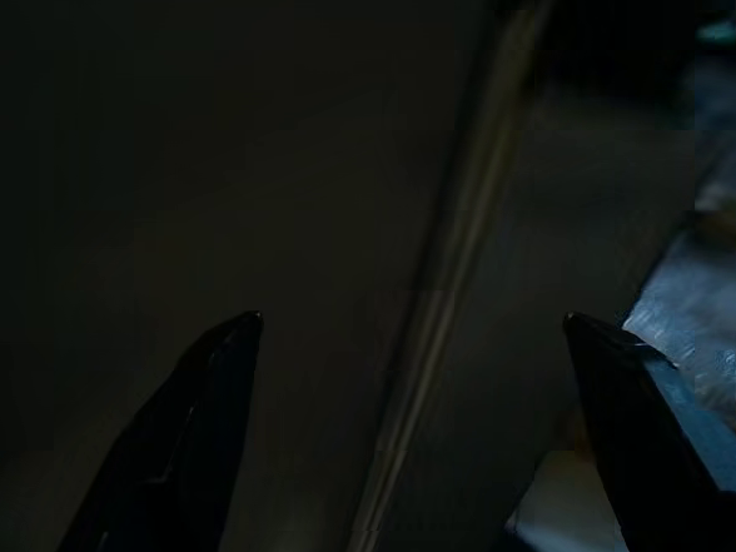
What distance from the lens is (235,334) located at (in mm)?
94

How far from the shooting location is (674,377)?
7.9 centimetres

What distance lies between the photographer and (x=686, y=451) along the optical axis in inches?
2.67

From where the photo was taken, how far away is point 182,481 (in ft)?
0.240

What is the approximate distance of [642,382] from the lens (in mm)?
79

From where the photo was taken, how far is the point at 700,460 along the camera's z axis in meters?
0.066

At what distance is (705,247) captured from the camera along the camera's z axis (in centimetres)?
90.0
